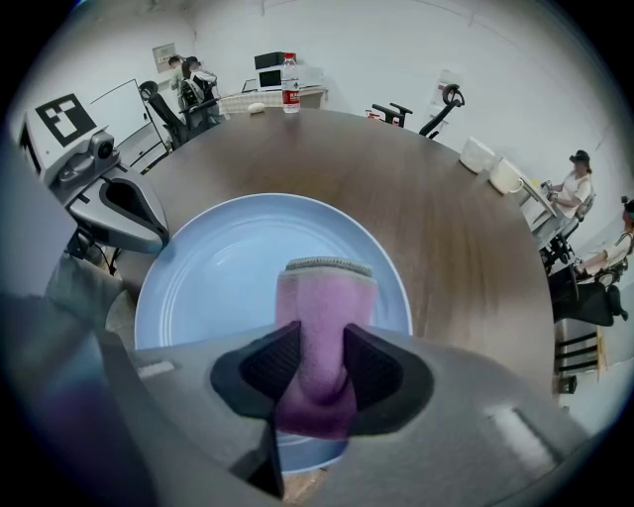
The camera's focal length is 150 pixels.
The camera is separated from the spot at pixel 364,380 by 75 mm.
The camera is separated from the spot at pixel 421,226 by 193 mm.
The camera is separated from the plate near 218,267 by 146 mm.
